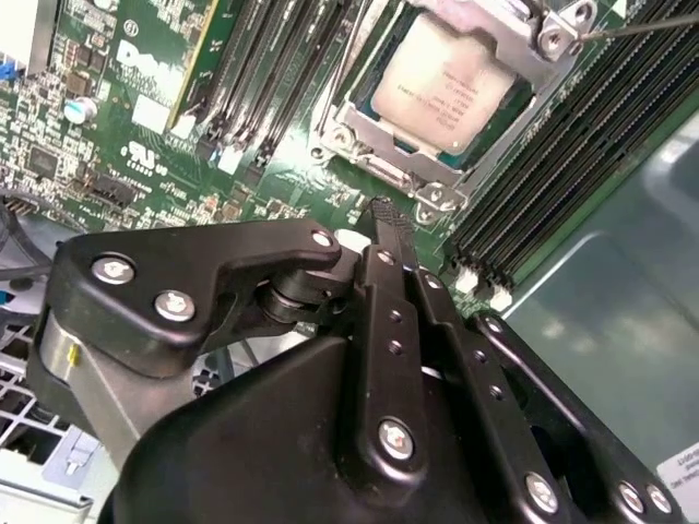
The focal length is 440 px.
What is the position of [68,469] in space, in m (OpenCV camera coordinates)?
(-0.124, 0.093, 0.190)

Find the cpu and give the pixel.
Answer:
[453, 92]

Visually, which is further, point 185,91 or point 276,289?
point 185,91

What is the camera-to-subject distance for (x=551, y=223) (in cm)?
19.4

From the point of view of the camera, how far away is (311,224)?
0.117m

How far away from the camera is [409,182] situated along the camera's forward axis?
0.184 m

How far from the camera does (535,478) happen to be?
6.7 centimetres

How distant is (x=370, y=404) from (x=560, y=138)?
0.154 m

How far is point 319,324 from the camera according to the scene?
116mm

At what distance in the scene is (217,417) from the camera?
60 mm

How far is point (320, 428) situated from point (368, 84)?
0.439ft

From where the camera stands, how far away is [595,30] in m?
0.154

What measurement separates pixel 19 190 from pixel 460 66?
0.200 metres

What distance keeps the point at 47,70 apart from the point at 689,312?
0.813 ft

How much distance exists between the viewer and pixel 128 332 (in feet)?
0.211

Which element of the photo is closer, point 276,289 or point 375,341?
point 375,341

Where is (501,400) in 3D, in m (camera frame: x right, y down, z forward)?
(0.030, 0.027, 0.083)

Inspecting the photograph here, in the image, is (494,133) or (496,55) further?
(494,133)
